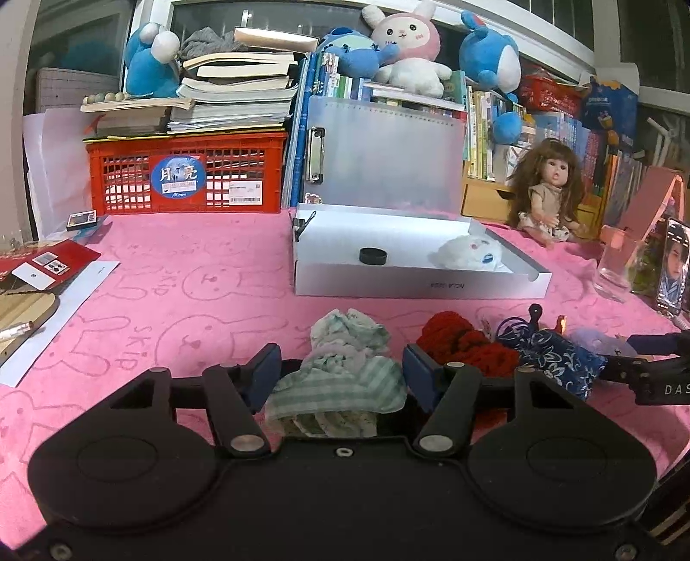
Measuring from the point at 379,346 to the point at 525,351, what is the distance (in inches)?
4.11

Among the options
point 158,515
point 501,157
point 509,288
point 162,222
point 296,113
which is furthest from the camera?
point 501,157

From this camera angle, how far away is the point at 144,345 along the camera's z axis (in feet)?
0.663

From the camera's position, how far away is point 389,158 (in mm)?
564

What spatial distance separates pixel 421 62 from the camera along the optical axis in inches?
22.85

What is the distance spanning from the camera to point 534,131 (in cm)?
61.8

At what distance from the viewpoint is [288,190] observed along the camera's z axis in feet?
1.858

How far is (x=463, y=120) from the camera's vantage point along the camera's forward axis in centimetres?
56.7

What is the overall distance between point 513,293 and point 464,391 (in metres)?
0.288

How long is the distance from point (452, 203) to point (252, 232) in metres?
0.397

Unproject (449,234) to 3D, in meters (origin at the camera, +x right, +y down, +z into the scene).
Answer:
(0.173, -0.060, 0.505)

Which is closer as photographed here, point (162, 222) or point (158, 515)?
point (158, 515)

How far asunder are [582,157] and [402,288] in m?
0.800

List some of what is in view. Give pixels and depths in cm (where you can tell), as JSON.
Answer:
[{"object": "clipboard case", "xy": [380, 160], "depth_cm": 56.1}, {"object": "black cap", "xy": [372, 256], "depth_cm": 37.8}, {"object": "white tray", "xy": [414, 286], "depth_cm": 30.2}, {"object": "crumpled green-and-white cloth", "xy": [345, 367], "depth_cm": 14.4}, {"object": "pink stand", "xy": [647, 207]}, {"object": "red crate", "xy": [186, 173], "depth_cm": 49.2}]

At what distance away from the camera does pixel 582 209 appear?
69.1 centimetres

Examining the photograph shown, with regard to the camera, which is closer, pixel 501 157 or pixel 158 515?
pixel 158 515

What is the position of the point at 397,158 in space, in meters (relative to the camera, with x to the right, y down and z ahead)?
(0.101, -0.211, 0.567)

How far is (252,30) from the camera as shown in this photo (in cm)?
44.0
